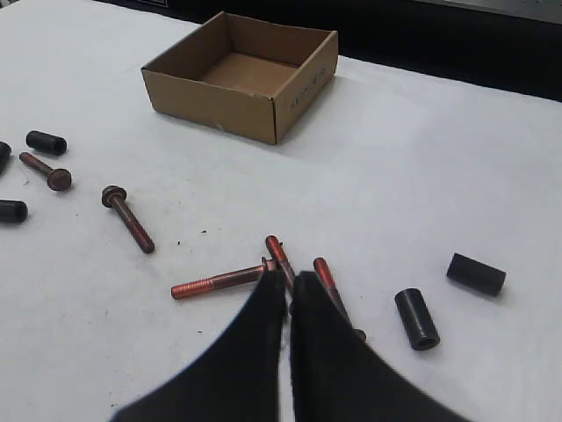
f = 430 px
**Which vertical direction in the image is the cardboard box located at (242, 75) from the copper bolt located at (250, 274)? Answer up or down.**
up

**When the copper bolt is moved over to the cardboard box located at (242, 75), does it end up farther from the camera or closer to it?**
farther

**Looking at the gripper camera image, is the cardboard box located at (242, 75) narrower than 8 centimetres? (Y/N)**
N

